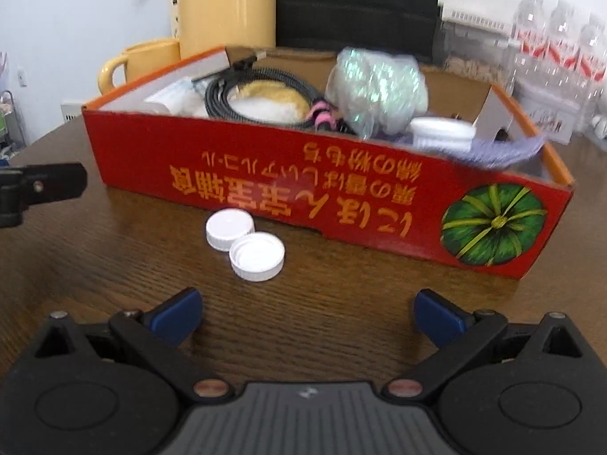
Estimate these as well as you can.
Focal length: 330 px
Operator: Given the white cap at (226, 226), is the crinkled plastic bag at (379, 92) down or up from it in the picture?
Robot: up
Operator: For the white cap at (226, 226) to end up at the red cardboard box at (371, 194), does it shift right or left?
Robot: right
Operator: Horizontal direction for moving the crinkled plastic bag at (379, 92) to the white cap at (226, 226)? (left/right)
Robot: left
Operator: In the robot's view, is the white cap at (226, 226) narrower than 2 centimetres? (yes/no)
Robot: no
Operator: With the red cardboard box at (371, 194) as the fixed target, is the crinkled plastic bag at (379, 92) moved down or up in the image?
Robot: down
